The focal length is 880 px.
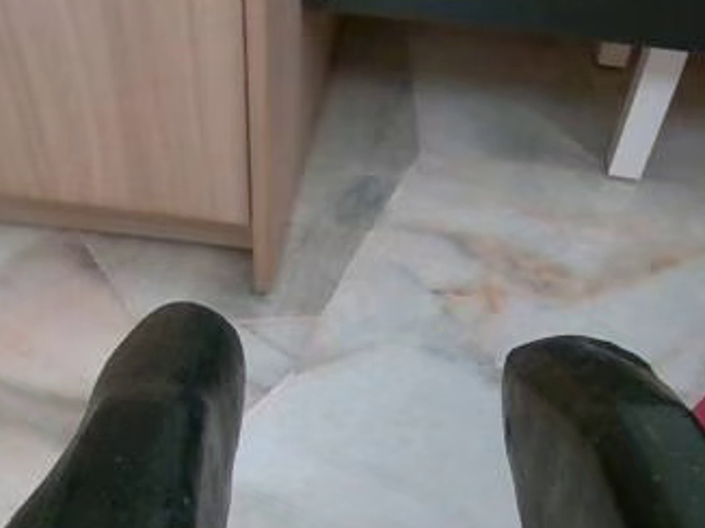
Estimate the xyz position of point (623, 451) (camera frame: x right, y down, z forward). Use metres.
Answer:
(0.022, 0.015, 0.072)

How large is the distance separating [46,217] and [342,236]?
300mm

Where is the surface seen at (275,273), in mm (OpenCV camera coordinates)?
(-77, 11, 882)

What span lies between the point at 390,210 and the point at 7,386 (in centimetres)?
43.4

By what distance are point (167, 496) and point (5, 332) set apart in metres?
0.81

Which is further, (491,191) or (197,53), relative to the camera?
(491,191)

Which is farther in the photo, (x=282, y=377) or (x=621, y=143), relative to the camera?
(x=621, y=143)

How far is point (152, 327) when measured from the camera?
95 millimetres

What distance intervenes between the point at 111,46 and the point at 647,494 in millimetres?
681

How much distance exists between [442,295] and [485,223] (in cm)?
12.1

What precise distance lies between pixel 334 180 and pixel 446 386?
30.3cm

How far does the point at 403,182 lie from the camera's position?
1005 millimetres

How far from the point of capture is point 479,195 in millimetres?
997

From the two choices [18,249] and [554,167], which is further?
[554,167]

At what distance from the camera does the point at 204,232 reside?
0.83 m

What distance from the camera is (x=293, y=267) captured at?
0.90 meters

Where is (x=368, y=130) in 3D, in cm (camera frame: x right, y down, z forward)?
(1.8, -15.7, 107.2)

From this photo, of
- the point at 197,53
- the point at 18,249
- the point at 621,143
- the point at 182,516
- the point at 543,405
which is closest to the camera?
the point at 182,516

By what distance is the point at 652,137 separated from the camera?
38.76 inches

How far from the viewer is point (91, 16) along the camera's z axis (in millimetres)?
671

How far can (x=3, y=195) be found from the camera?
81.6 centimetres

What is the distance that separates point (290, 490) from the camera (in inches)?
28.13

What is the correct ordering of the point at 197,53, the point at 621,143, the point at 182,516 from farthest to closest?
1. the point at 621,143
2. the point at 197,53
3. the point at 182,516
